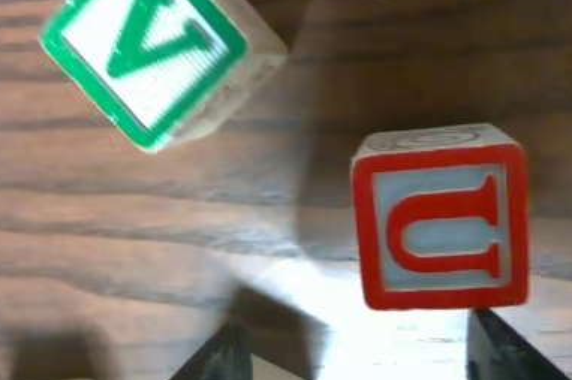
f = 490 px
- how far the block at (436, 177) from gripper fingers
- 1.6 inches
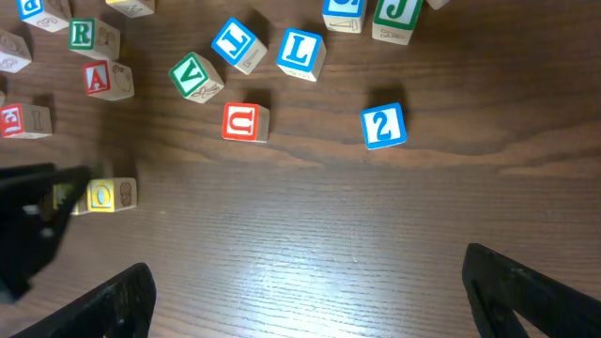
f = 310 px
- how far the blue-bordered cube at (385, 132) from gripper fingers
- 6.2 inches
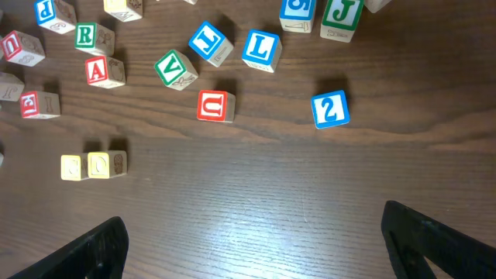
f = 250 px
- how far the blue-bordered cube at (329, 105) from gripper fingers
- 6.4 inches
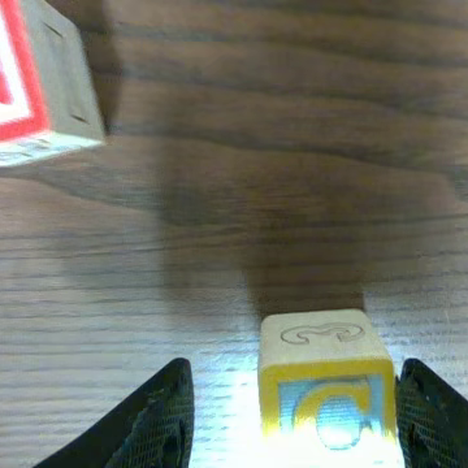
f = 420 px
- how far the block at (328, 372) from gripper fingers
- 0.5 inches
